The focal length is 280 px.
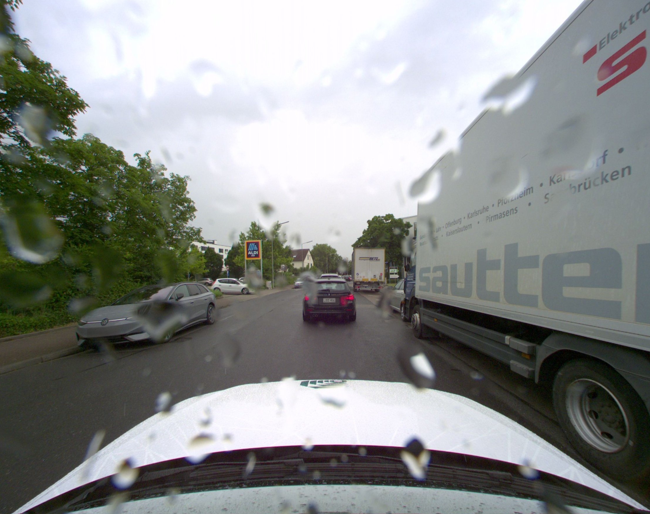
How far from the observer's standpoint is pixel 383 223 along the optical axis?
5611cm

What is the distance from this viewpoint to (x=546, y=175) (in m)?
2.76

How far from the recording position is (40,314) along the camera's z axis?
831 centimetres

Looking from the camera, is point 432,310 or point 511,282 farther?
point 432,310

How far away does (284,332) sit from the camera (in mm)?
7603

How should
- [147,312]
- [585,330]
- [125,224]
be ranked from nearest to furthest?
[585,330], [147,312], [125,224]

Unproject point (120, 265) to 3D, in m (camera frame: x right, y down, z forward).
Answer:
(-8.53, 0.36, 11.61)

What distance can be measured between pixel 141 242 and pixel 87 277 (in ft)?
11.4

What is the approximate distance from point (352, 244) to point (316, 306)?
49468 millimetres

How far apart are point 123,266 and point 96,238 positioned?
144 cm

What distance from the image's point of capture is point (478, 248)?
3892 millimetres

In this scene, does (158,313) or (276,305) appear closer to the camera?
(158,313)

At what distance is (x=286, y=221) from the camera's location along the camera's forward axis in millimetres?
38380

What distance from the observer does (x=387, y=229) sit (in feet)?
178

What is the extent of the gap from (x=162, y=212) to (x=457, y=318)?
13.2m

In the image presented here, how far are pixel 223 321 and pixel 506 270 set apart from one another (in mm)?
9328

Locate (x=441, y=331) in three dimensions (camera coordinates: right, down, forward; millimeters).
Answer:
(2184, 1387, 5305)

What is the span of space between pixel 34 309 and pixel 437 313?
37.8 feet

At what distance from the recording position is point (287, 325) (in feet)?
27.9

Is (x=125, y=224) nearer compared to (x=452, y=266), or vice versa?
(x=452, y=266)

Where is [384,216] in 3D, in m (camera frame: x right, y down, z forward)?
(11.95, -7.90, 57.43)

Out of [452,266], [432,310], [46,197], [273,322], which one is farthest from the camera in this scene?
[46,197]

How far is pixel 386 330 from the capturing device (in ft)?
25.1
